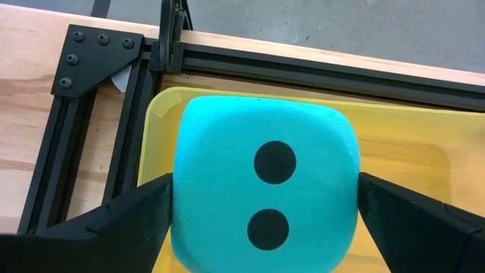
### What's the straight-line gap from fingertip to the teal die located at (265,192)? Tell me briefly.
From the fingertips, the distance to the teal die located at (265,192) comes to 13 mm.

